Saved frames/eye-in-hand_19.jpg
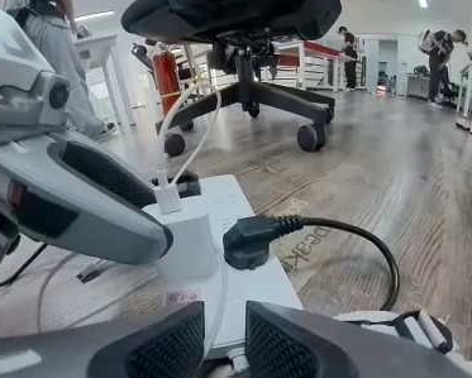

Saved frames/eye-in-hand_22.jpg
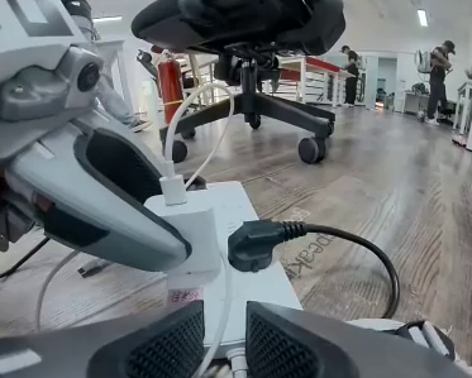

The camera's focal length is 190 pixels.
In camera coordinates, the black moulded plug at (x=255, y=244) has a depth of 126 millimeters.
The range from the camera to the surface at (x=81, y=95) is 86 millimeters.
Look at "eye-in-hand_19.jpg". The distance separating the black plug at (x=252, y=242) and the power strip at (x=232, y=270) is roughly 27 millimeters.
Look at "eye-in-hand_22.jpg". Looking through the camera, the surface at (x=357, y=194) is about 297 millimeters away.
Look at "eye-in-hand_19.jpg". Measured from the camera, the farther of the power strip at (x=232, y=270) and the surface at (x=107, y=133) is the surface at (x=107, y=133).
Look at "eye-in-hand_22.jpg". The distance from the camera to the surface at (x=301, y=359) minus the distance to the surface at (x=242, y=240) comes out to -70 millimeters.
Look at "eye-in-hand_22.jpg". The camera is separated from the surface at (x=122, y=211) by 79 millimeters.
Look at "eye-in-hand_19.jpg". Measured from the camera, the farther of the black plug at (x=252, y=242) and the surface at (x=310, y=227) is the surface at (x=310, y=227).
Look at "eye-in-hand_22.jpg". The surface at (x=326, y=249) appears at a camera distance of 186 millimeters.
